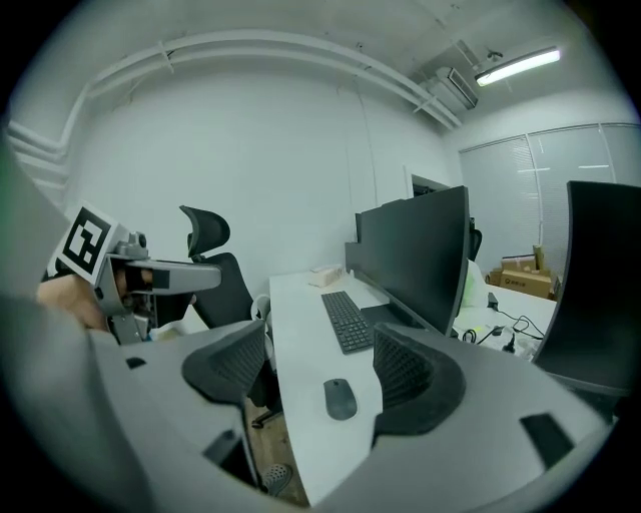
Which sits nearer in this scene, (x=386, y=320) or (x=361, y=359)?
(x=361, y=359)

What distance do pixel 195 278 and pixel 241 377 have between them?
126 mm

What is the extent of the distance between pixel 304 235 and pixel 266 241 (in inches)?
12.95

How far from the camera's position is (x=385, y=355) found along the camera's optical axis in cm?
7.3

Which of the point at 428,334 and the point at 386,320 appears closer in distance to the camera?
the point at 428,334

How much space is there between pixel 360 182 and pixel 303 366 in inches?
61.84

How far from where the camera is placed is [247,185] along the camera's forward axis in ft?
3.657

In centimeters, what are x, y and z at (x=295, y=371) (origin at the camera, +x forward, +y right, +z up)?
(33.8, -6.6, -32.0)

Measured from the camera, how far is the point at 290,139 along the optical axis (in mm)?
1188

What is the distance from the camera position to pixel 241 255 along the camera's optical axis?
45.23 inches

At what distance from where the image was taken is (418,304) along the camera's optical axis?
1.142ft

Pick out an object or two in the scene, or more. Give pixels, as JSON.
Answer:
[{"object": "mouse", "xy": [341, 398]}]

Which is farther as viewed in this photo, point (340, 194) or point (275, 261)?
point (340, 194)

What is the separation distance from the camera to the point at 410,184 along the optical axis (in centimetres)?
170.4

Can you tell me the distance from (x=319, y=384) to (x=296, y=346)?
0.160 m

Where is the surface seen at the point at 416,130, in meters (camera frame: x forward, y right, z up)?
(1.751, 1.489, 1.883)

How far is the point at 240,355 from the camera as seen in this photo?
6.2cm

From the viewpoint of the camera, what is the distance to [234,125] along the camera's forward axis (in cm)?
100.1
